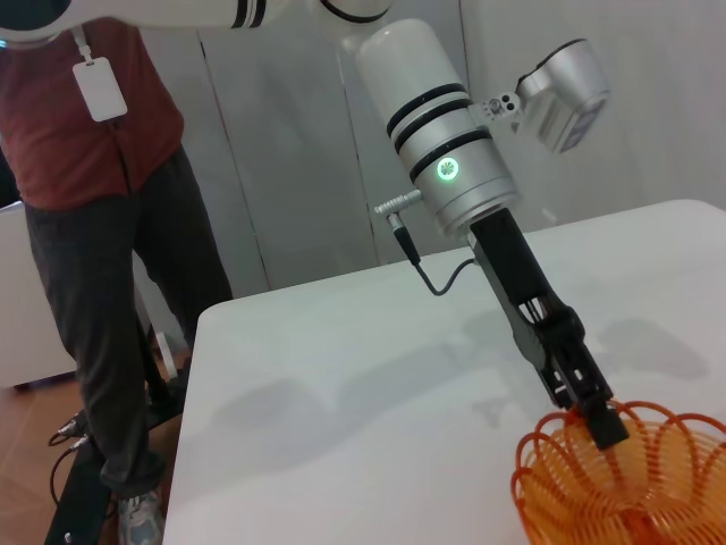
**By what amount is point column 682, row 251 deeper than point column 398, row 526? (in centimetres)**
28

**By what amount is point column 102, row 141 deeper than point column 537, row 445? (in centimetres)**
77

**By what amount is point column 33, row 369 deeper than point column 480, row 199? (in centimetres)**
181

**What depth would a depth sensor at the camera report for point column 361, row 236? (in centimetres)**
224

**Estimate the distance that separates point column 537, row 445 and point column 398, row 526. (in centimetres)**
10

